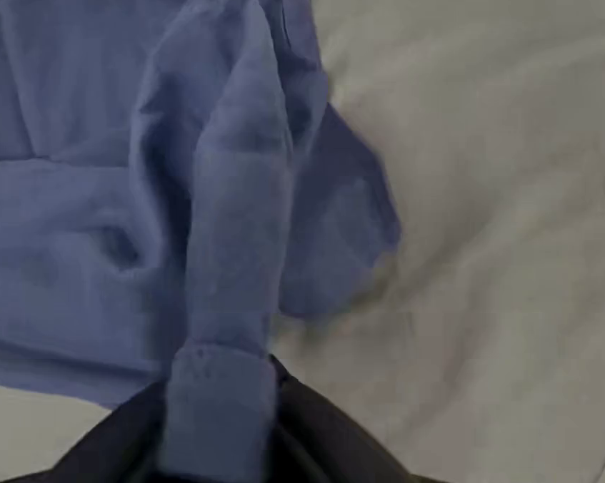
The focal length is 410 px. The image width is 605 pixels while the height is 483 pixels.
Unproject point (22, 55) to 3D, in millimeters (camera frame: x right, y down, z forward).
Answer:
(-199, -129, 220)

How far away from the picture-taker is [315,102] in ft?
0.674

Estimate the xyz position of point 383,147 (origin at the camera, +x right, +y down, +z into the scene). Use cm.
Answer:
(4.2, -4.7, 20.2)

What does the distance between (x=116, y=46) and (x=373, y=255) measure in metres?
0.203

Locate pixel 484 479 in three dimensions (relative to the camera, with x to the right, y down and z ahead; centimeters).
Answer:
(8.7, 11.2, 16.0)

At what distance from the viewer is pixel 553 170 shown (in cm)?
19.6

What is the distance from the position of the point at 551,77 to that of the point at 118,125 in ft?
0.869

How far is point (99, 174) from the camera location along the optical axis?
0.653ft

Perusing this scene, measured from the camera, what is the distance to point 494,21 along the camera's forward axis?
0.222 m

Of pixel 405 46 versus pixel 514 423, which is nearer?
pixel 514 423

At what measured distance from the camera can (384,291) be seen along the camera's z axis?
0.184 m

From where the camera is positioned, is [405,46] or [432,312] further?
[405,46]

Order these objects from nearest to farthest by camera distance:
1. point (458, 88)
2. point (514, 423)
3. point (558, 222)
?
point (514, 423) < point (558, 222) < point (458, 88)

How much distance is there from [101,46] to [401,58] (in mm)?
193

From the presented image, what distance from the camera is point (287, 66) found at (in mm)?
212

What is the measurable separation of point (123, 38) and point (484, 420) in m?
0.297

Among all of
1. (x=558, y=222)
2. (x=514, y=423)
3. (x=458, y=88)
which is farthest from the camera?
(x=458, y=88)

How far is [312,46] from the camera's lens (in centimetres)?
21.9

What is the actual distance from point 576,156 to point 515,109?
0.046 m

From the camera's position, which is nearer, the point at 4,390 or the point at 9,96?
the point at 4,390

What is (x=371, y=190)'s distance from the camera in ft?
0.638

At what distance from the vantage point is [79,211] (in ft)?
0.639

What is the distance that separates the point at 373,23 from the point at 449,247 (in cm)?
14.2
